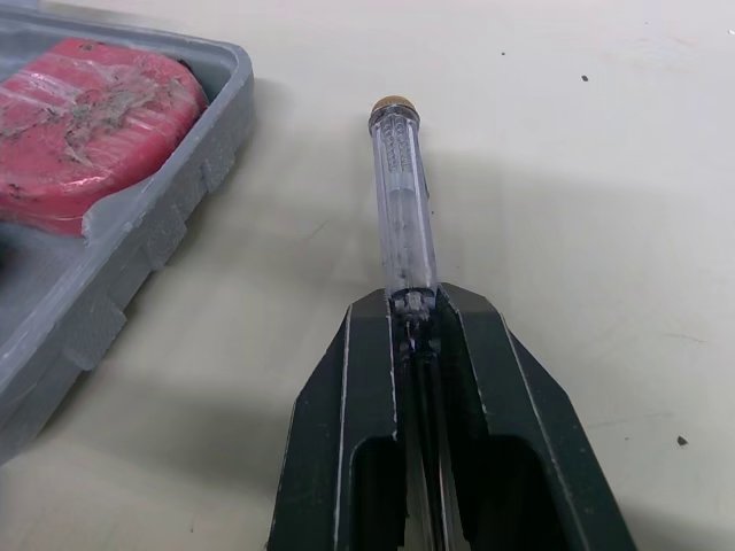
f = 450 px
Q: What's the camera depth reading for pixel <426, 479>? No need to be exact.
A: 8 centimetres, roughly.
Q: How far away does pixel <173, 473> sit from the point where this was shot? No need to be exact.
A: Its depth is about 8 centimetres.
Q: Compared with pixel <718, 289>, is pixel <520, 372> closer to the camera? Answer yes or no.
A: Yes
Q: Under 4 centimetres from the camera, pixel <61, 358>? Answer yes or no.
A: No
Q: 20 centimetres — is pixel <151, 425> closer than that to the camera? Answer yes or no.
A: Yes
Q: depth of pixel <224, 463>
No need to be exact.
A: Roughly 8 centimetres from the viewpoint.
